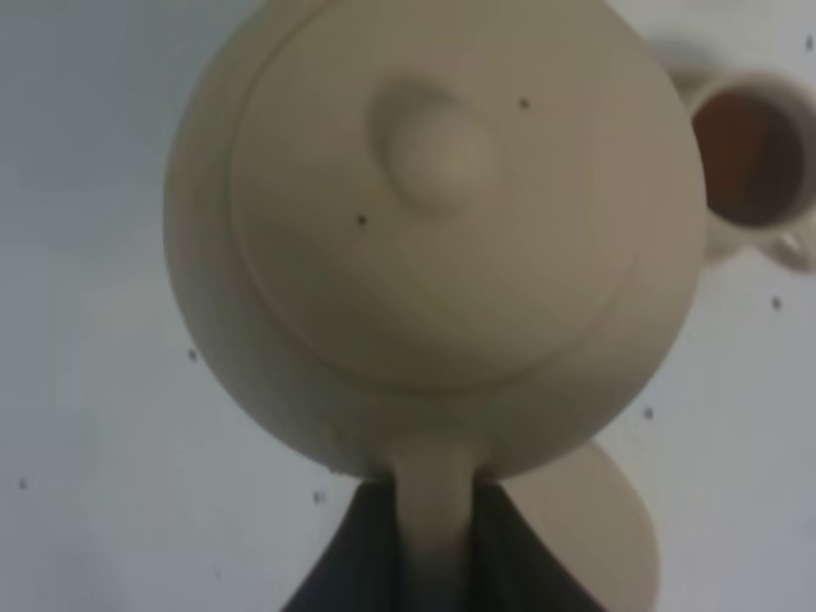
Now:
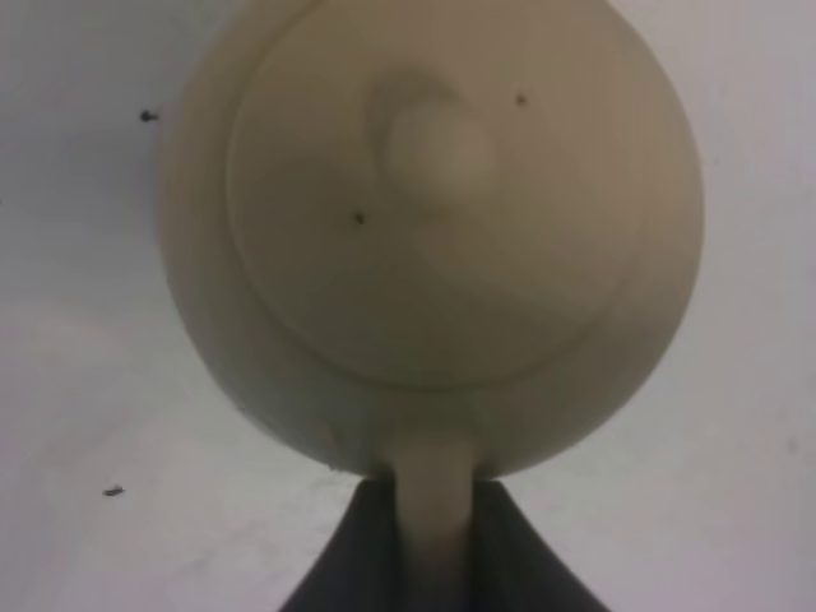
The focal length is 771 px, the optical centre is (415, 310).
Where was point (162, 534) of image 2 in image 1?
out of view
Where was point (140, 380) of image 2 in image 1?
out of view
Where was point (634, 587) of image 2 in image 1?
out of view
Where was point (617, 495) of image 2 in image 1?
out of view
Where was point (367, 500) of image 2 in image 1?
on the gripper
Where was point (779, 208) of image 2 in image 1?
[775, 485]
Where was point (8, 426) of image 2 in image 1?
out of view
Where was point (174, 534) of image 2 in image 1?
out of view
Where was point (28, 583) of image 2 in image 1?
out of view
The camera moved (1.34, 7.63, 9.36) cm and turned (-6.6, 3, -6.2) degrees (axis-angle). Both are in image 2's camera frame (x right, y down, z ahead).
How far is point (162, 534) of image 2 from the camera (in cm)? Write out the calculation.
In image 1: out of view, so can't triangulate
Depth by eye ≈ 21.7 cm
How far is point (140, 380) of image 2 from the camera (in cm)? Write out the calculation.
In image 1: out of view, so can't triangulate
Depth by eye ≈ 20.7 cm
